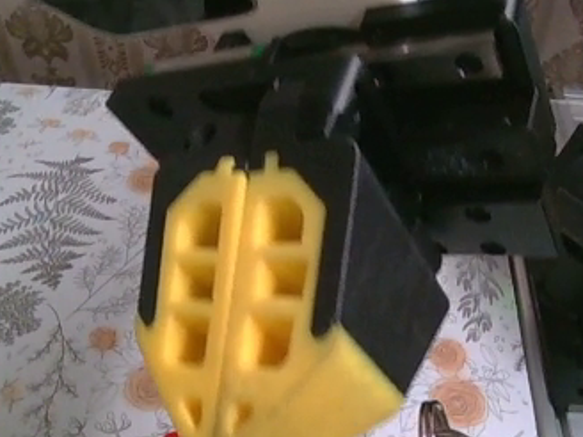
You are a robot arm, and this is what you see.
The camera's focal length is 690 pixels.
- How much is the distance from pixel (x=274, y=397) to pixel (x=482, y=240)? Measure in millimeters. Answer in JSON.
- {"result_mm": 76}
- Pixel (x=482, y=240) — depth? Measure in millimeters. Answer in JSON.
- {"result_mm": 175}
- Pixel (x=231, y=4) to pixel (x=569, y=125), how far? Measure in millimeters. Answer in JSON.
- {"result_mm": 640}
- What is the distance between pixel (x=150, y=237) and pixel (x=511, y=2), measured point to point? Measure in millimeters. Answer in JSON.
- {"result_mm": 90}
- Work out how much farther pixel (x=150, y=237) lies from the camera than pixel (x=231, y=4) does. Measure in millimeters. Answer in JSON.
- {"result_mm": 31}
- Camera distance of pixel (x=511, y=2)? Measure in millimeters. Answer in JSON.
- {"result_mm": 134}
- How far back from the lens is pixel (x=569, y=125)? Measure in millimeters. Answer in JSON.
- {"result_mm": 691}
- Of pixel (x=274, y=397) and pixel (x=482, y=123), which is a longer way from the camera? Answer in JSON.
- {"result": "pixel (x=482, y=123)"}
